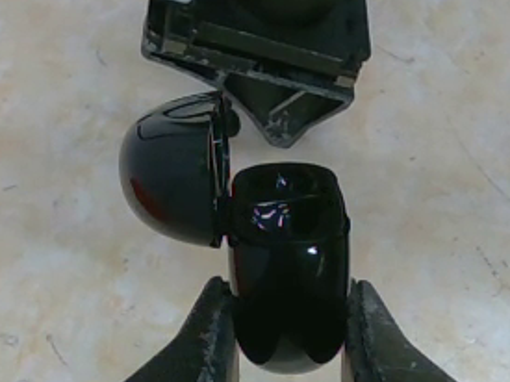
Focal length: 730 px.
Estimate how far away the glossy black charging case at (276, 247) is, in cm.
12.9
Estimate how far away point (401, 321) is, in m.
0.355
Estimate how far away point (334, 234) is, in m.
0.125
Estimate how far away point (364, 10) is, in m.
0.344
